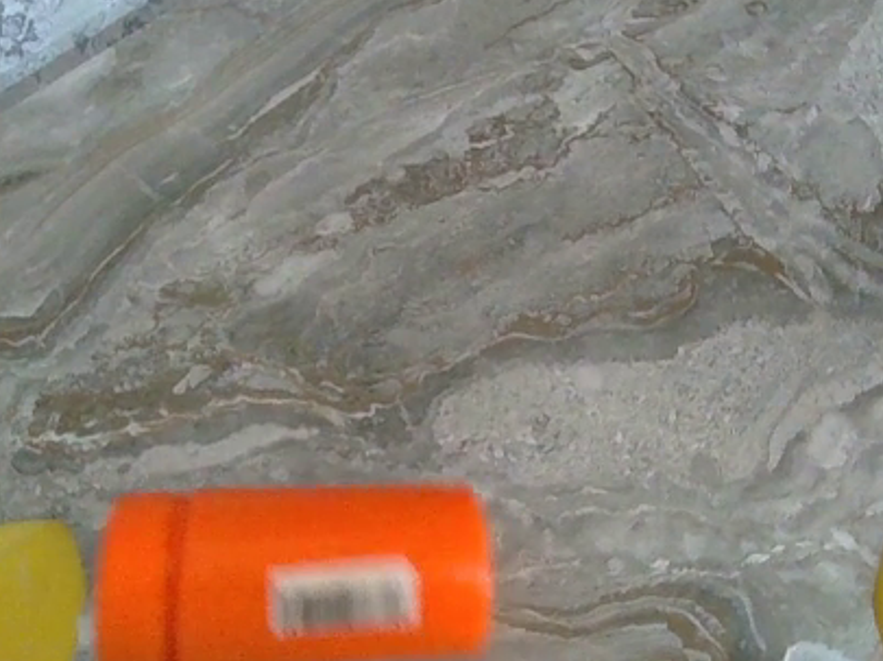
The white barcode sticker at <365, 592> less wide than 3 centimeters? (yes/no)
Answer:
yes
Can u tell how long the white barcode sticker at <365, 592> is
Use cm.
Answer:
about 4.3 centimeters
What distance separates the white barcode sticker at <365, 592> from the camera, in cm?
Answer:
about 24.1 centimeters
